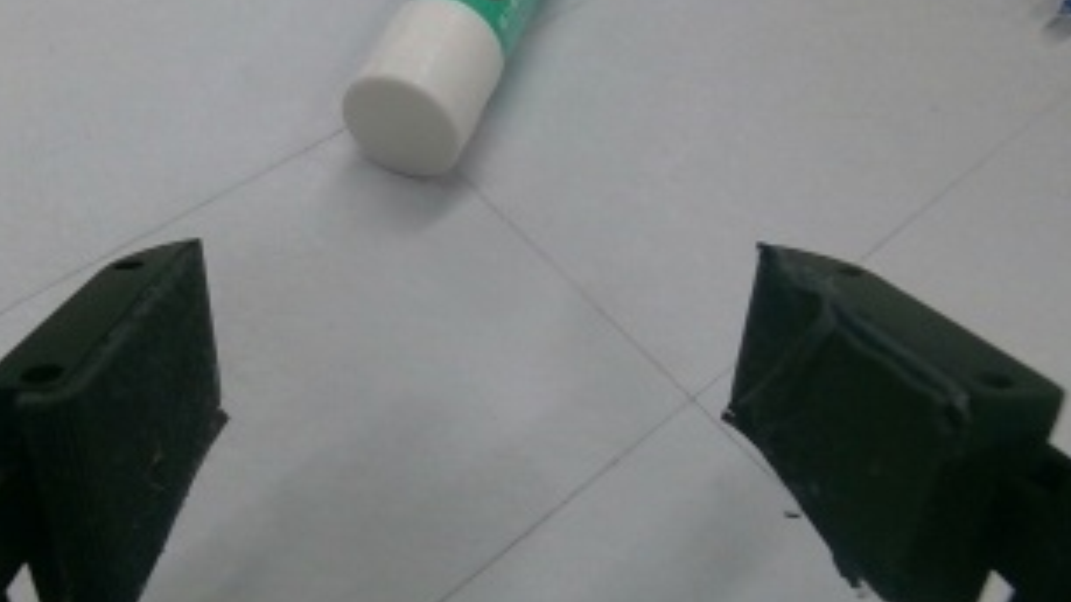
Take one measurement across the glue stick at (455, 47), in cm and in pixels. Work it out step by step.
Actual span ≈ 2.4 cm
Edge pixels: (396, 17), (502, 72)
Span in pixels = √((502 − 396)² + (72 − 17)²) = 119 px
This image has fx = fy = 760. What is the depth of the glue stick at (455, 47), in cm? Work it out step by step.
Distance from the camera = focal length × actual span / span in pixels = 760 × 2.4 / 119 = 15.3 cm
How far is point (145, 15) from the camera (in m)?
0.185
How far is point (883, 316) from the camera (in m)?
0.083
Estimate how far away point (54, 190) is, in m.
0.159
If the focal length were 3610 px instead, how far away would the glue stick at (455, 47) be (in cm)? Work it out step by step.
Distance from the camera = focal length × actual span / span in pixels = 3610 × 2.4 / 119 = 72.8 cm
